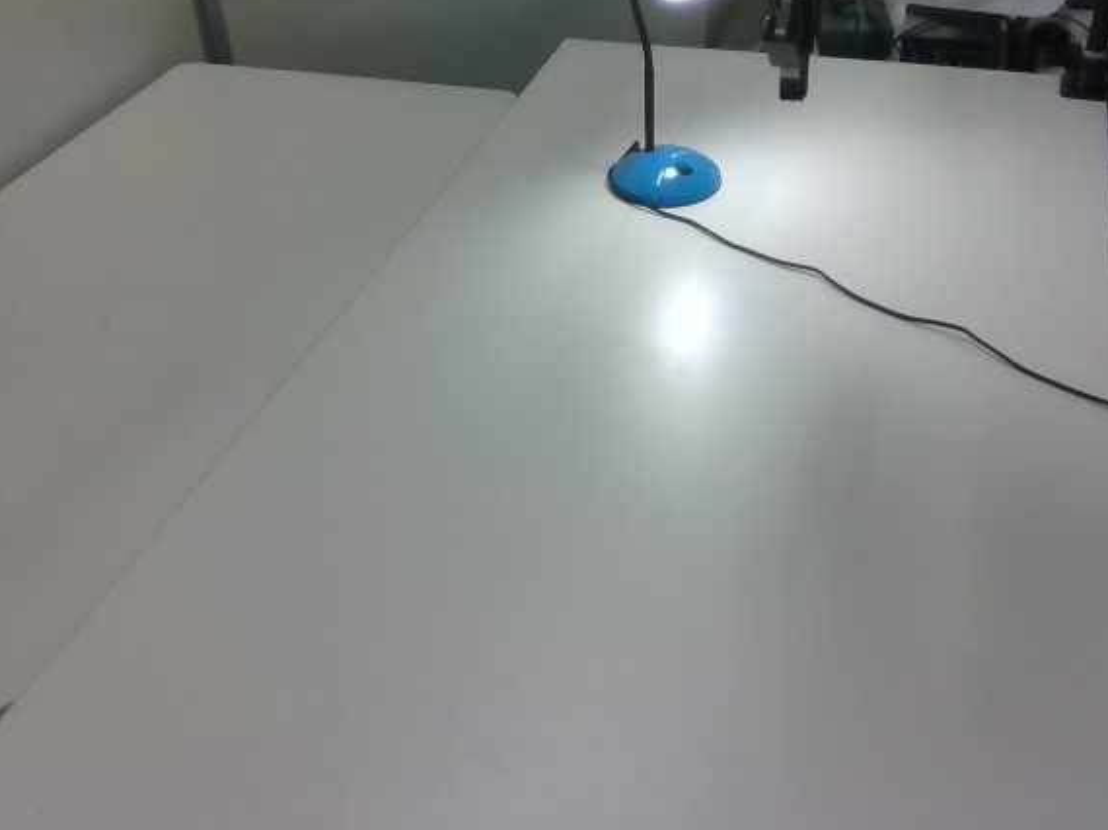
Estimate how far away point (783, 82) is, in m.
1.03
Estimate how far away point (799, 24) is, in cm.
98.1
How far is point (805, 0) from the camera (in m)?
0.97
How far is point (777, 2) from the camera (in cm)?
96.1
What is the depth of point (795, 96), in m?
1.04
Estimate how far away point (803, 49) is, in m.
1.01
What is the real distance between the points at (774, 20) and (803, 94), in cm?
7.8
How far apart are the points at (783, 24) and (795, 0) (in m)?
0.02
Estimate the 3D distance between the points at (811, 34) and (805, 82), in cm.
5.4
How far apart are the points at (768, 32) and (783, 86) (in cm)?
8.6
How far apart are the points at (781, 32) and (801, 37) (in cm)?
5.0
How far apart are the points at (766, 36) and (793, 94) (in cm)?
9.2
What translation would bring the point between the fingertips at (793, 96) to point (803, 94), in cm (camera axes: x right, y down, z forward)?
0.5, 0.1, -1.3
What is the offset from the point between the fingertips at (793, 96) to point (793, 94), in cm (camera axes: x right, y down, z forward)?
-0.4, 0.2, -1.7
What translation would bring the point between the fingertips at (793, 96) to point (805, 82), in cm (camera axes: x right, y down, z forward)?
0.5, -0.8, -1.9
